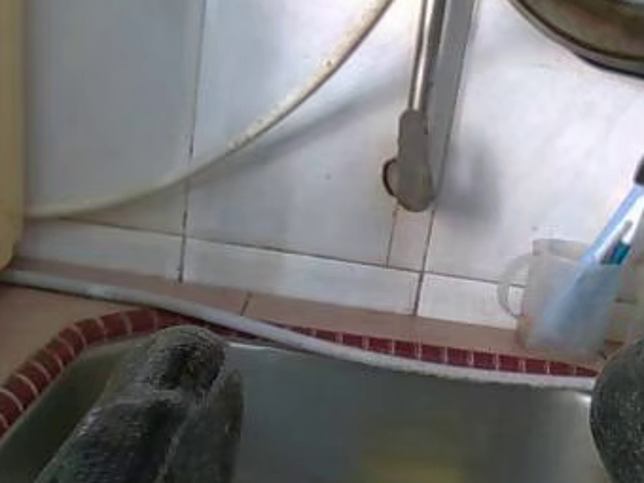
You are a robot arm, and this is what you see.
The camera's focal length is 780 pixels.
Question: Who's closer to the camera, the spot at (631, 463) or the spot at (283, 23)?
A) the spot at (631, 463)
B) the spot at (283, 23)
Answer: A

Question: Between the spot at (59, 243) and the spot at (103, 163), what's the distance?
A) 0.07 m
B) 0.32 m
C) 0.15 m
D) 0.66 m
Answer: A

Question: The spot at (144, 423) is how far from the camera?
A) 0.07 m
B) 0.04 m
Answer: A

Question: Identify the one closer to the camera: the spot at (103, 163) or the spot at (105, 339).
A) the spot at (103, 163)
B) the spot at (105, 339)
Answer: B

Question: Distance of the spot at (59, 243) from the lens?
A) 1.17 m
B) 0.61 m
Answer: B

